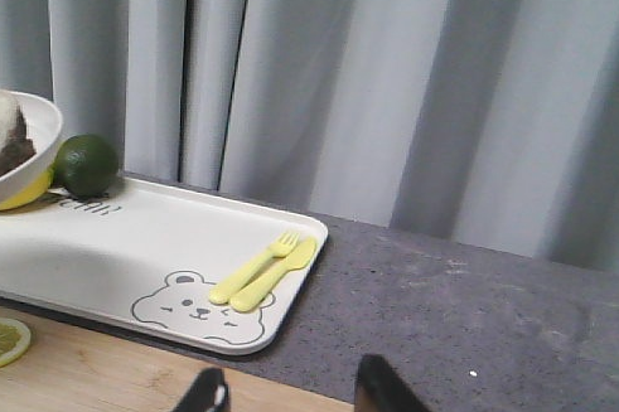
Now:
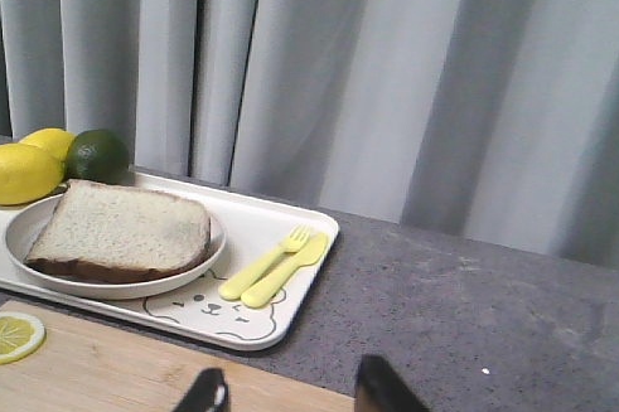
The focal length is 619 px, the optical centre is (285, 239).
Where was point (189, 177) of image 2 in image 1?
[179, 181]
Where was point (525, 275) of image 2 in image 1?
[513, 277]
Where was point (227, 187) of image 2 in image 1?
[217, 191]
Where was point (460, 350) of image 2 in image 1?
[448, 353]
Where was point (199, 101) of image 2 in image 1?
[189, 106]
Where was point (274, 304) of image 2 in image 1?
[262, 308]
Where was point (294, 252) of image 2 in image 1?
[283, 256]
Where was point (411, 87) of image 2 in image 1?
[399, 91]
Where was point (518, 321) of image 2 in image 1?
[506, 324]
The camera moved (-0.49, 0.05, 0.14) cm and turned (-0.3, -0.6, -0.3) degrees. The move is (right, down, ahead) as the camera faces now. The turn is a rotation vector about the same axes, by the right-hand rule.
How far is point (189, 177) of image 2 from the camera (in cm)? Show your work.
Same point in image 1: (179, 181)
Lens distortion: small
Corrected for the turn = (179, 181) rotated by (0.3, 0.6, 0.3) degrees = (186, 177)
Parallax in x = 186 - 189 = -3 px, too small to triangulate
Depth: about 80.7 cm
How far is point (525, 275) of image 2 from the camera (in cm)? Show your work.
Same point in image 1: (513, 277)
Lens distortion: small
Corrected for the turn = (513, 277) rotated by (0.3, 0.6, 0.3) degrees = (520, 275)
Parallax in x = 520 - 525 = -5 px, too small to triangulate
Depth: about 64.6 cm
